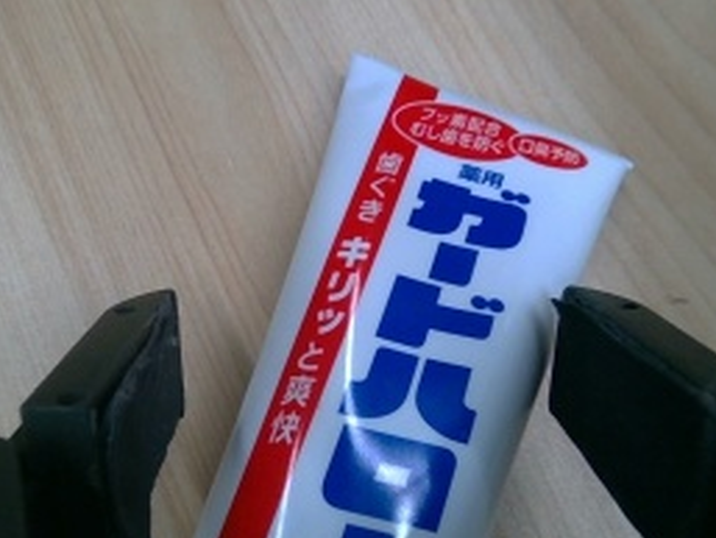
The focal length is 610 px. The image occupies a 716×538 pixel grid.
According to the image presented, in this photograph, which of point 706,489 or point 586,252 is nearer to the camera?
point 706,489

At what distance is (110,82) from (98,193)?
1.01 inches

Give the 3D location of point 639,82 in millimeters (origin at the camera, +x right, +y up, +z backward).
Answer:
(65, 43, -146)

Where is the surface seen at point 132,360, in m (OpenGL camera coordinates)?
(-0.027, -0.011, -0.071)

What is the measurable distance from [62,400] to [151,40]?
0.317ft

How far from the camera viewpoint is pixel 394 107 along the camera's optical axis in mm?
116

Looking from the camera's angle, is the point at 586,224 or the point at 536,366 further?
the point at 586,224

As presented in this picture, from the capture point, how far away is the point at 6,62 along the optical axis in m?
0.126

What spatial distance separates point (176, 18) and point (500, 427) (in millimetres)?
109

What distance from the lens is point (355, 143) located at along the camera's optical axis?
0.114m

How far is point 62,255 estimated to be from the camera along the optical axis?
4.62 inches

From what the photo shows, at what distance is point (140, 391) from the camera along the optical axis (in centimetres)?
7.3

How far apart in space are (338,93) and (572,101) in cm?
5.4

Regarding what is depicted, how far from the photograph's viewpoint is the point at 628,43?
149 millimetres

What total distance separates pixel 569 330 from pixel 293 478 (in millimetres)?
47

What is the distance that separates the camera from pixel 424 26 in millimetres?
142

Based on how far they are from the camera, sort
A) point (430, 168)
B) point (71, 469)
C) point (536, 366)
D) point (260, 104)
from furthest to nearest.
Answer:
point (260, 104) → point (430, 168) → point (536, 366) → point (71, 469)

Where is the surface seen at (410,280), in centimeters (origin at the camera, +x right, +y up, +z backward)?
(0.9, -0.2, -10.4)

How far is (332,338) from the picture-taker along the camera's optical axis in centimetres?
10.0

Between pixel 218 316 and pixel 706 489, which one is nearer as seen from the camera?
pixel 706 489

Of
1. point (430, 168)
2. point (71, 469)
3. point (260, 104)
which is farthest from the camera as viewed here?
point (260, 104)

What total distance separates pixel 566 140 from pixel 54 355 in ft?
0.350

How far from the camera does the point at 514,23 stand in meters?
0.146
